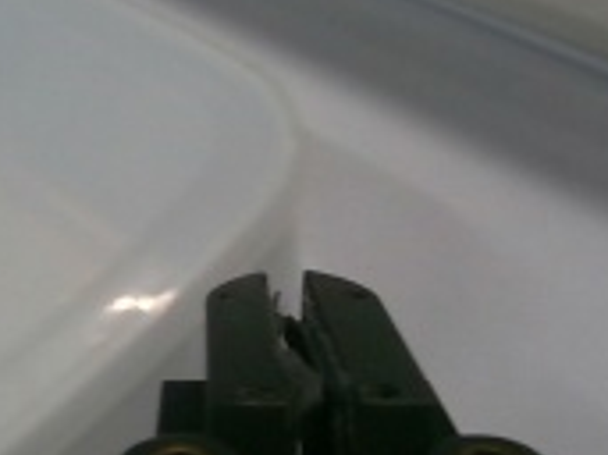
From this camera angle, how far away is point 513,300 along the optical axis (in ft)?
0.61

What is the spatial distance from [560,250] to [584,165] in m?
0.03

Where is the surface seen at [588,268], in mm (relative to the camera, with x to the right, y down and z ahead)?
(67, 10, 191)

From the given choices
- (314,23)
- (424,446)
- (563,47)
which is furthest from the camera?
(314,23)

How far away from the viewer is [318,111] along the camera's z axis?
23.2cm

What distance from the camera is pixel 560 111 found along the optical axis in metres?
0.22

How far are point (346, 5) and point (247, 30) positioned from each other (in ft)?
0.11

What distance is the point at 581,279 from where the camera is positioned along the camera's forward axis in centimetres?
18.9

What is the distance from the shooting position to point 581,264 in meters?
0.19

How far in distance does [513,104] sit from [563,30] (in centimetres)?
2.5

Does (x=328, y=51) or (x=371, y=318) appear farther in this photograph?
(x=328, y=51)

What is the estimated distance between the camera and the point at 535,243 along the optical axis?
0.20m

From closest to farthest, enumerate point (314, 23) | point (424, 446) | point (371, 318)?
point (424, 446)
point (371, 318)
point (314, 23)

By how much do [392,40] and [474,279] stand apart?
9.1 centimetres

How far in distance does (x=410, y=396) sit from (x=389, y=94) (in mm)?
165

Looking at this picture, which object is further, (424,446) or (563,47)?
(563,47)

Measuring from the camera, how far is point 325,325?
0.10m

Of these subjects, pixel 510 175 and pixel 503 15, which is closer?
pixel 510 175

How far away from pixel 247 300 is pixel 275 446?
0.03 m

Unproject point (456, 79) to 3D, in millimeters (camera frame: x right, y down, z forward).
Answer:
(44, -42, 235)

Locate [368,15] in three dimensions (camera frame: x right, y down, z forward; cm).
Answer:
(2.0, -6.7, 25.7)

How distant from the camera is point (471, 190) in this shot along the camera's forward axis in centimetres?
20.9

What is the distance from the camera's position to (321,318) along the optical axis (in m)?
0.10
